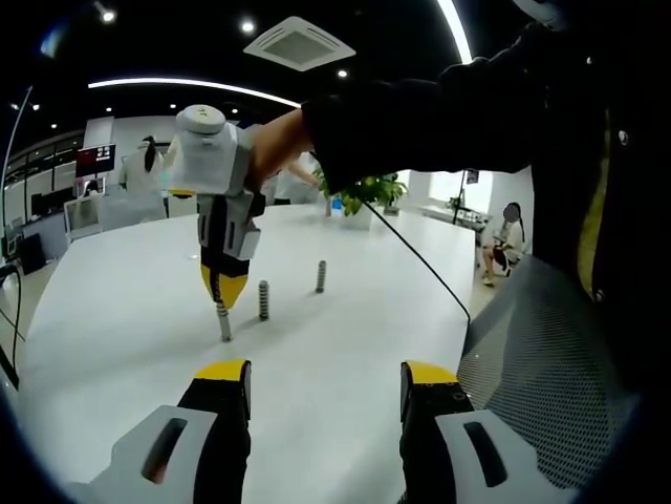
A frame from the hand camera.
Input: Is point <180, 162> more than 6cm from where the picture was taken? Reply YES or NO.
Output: YES
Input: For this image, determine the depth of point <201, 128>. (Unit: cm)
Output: I'd estimate 11.8cm.
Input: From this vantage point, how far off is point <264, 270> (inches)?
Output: The camera is 18.4in from point <264, 270>.
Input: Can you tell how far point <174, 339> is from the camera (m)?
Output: About 0.227m.
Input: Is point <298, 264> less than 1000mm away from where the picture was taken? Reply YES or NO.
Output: YES
